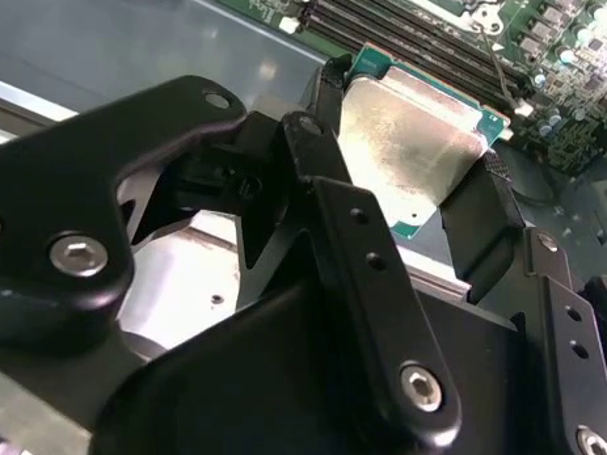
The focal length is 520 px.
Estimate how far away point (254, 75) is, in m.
0.264
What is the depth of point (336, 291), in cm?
7.6
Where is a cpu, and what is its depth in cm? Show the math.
Pixel: (408, 144)
Edges: (345, 86), (458, 183)
Size in pixels = √((458 − 345)² + (183 − 86)²) = 149 px
Real size ≈ 4.3 cm
Depth = focal length × real size ÷ size in pixels = 520 × 4.3 ÷ 149 = 15.0 cm
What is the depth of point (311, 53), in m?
0.309
